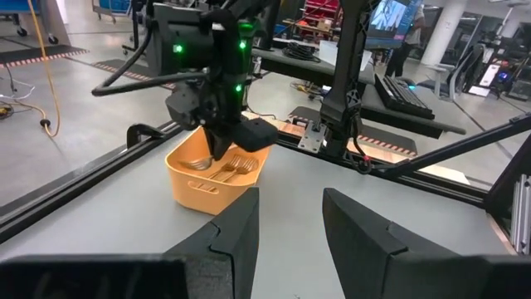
Prompt: Along the tool's pointing axis, how far past the tip is the translucent orange bin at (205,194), in cm? Roughly is fine. Reply in plain English.
Response: 24 cm along the approach axis.

Prompt: Which way, and how far, should the hand shift sideways to be centered on the translucent orange bin, in cm? Roughly is fine. Reply in plain English.
Response: Estimate: 10 cm to the left.

